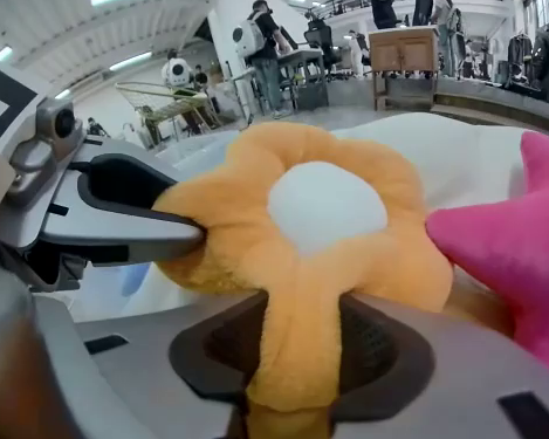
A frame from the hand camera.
1. So how far away from us is the point at (329, 43) in this picture? Roughly is fine. Tell me briefly.
Roughly 204 centimeters.
2. Tell me how far into the scene the point at (194, 159) sits, measured from the camera. Roughly is fine. Answer in a sentence.
It's roughly 42 centimeters from the lens.
3. Which is closest to the camera between the point at (382, 66) and the point at (399, 47)? Tell me briefly.
Should be the point at (399, 47).
4. Please compare the point at (424, 179) and the point at (384, 112) and say which is nearer to the camera. Answer in a sentence.
I'd say the point at (424, 179).
5. Taking depth into account, what's the distance between the point at (424, 179) and the point at (382, 66)? Roughly is fine. Answer in a sentence.
That's roughly 176 centimeters.
6. Estimate the camera's range to the point at (392, 83). Roughly is fine. Answer in a sentence.
It's 131 centimeters away.
